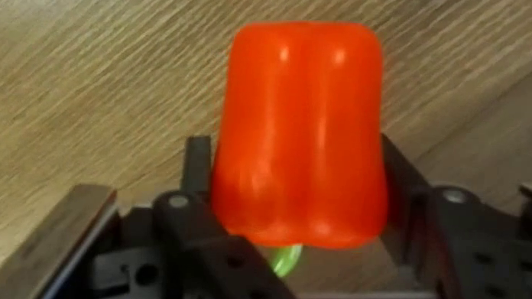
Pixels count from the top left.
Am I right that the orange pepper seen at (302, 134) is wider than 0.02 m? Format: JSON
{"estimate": true}
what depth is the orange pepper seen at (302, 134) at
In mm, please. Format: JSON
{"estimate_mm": 141}
